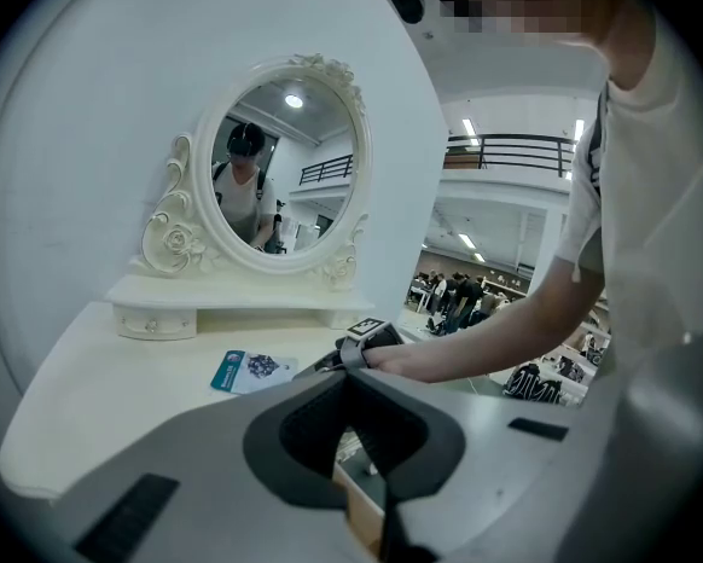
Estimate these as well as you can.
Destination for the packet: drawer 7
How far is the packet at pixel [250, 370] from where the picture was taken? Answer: 293mm
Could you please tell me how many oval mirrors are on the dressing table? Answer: One mirror
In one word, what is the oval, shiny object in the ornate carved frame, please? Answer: Mirror
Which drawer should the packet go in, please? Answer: Drawer 7
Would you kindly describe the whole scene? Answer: A cream dressing table with ornate carvings stands against a pale wall, with a small blue and white packet lying on top. A person in a light top is reaching over the table from the right. Behind them is a large, bright room with a railed upper level and several people in the distance.
